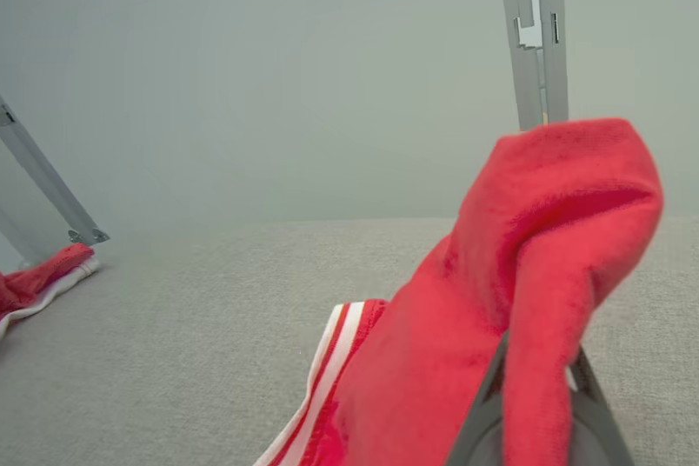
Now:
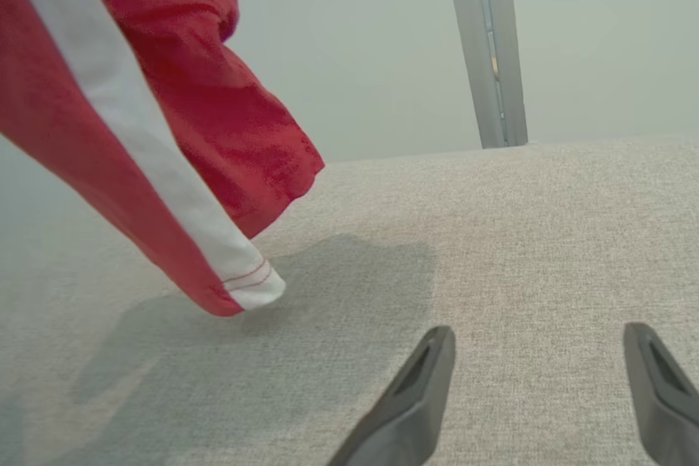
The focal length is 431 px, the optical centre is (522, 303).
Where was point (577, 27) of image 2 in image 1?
[624, 98]
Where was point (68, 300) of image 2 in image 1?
[176, 334]
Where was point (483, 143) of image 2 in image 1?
hidden
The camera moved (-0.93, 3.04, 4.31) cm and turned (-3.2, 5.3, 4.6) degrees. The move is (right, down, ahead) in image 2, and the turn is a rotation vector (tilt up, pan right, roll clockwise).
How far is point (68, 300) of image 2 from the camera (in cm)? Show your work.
In image 1: (176, 334)
Lens distortion: too large to triangulate
Depth by eye ≈ 25.3 cm
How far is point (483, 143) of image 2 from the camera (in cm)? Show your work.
In image 1: hidden, so can't triangulate
Depth by eye ≈ 67.5 cm
